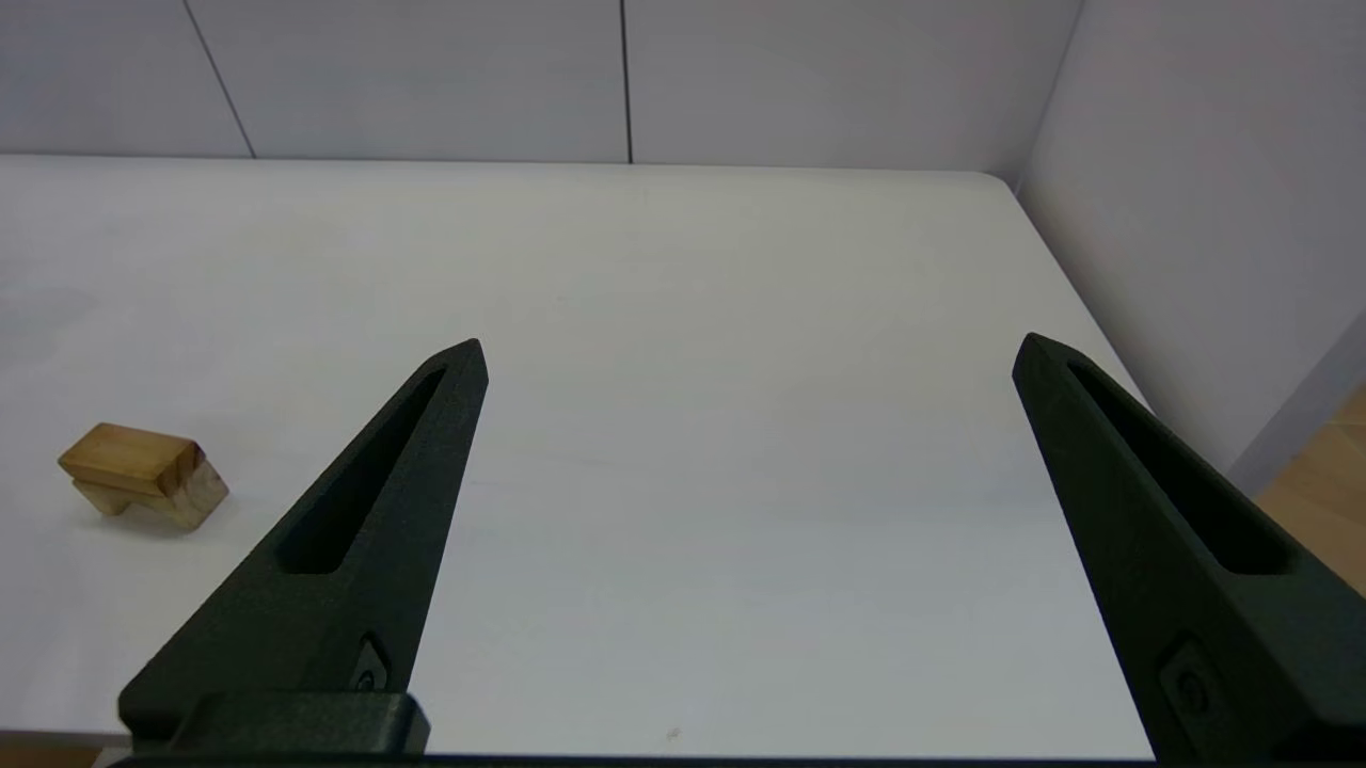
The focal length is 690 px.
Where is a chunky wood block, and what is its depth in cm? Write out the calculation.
Location: (130, 465)
Opposite edges: (138, 503), (151, 432)
Size in the image = √((151 - 138)² + (503 - 432)²) = 72 px
True size ≈ 3.8 cm
Depth = focal length · true size / size in the image = 690 · 3.8 / 72 = 36.4 cm
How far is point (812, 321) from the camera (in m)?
0.507
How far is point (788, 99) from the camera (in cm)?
62.9
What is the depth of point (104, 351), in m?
0.484
